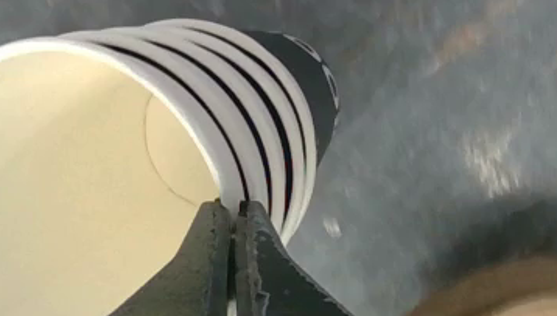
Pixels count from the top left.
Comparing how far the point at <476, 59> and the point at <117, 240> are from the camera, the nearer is the point at <117, 240>.
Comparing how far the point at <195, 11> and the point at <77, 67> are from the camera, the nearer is the point at <77, 67>.
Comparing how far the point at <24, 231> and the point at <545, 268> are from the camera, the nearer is the point at <24, 231>.
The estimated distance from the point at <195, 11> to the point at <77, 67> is 18.6 cm.
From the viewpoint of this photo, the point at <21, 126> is 17.8 cm away.
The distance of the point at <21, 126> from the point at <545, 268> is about 21.5 cm.
